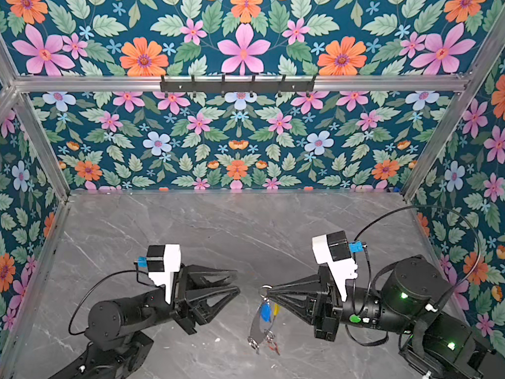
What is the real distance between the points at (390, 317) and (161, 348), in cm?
57.9
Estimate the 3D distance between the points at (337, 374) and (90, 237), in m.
0.79
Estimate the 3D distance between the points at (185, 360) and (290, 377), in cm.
25.5
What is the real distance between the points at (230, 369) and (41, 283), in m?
0.59
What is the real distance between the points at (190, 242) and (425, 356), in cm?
73.8
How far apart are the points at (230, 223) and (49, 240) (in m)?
0.59
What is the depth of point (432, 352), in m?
0.47
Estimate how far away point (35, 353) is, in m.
0.90
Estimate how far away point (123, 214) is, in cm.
117.7
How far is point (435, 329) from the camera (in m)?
0.49
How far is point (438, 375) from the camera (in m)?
0.46
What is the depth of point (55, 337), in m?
0.92
